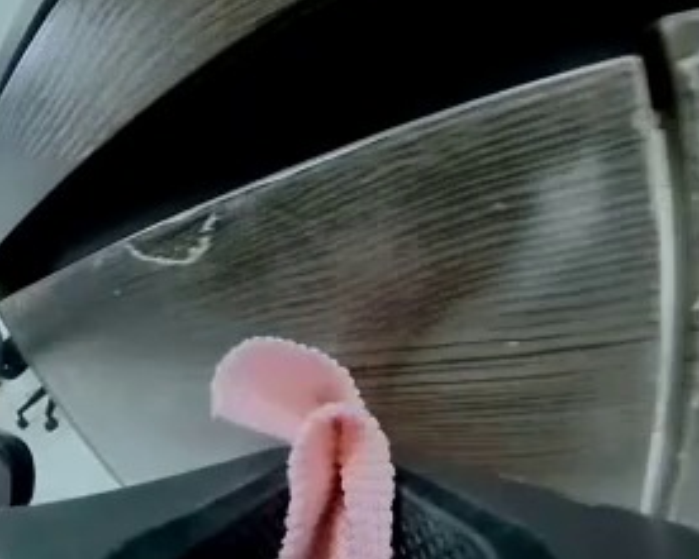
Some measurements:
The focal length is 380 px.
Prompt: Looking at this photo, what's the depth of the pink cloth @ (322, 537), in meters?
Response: About 0.086 m.

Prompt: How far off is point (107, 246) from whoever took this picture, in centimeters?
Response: About 13.0 cm.

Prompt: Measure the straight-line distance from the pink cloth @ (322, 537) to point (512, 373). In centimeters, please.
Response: About 6.2 cm.

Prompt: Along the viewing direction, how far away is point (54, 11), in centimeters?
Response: About 8.6 cm.

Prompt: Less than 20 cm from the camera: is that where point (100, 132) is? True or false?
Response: True.

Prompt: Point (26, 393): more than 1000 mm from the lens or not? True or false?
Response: True.

